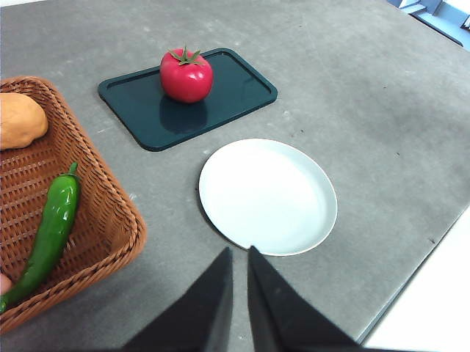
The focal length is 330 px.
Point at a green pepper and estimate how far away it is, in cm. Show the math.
Position in the image: (51, 228)
Endpoints: (18, 302), (77, 175)
Apparent span = √((77 - 18)² + (302 - 175)²) = 140 px
Actual span ≈ 14.2 cm
Depth = focal length × actual span / apparent span = 330 × 14.2 / 140 = 33.5 cm
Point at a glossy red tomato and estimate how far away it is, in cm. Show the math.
Position in the image: (186, 74)
Endpoints: (186, 48), (186, 103)
Apparent span = 103 - 48 = 55 px
Actual span ≈ 8.2 cm
Depth = focal length × actual span / apparent span = 330 × 8.2 / 55 = 49.2 cm
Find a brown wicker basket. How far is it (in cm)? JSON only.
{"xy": [110, 221], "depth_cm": 35.5}
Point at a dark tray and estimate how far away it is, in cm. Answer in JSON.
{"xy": [235, 89], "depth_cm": 59.0}
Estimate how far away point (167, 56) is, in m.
0.510
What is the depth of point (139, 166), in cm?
45.3
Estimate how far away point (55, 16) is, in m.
0.631
